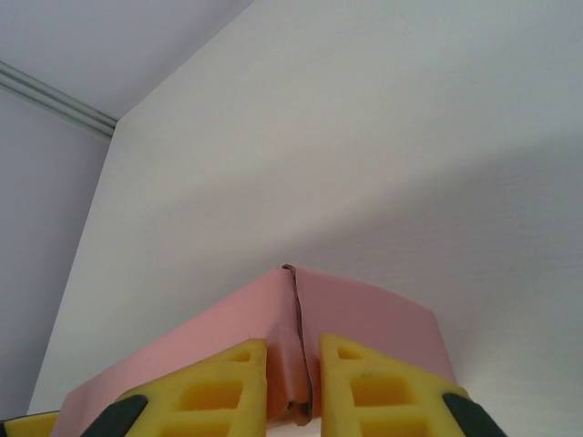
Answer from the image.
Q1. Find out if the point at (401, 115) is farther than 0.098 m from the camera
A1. yes

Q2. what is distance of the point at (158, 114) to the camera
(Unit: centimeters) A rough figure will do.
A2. 53 cm

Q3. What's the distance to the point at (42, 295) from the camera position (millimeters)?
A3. 621 mm

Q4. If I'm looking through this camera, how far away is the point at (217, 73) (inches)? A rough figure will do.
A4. 17 in

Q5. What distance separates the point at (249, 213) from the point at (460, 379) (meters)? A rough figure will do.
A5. 0.19 m

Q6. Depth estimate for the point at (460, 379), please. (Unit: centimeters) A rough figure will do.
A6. 15 cm

